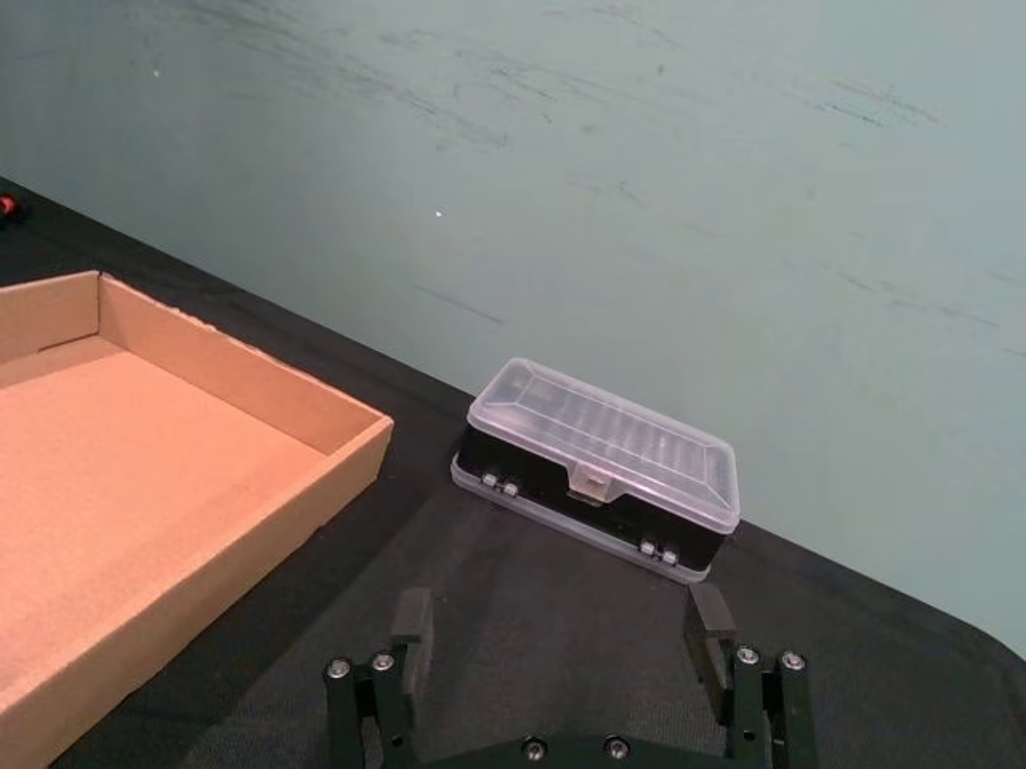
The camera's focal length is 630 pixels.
[request] how big is the box located at (565,452) lengthwise
[reply] approx. 15.0 cm
[request] Tell me the distance from the viewpoint to the box located at (565,452).
[reply] approx. 33.4 cm
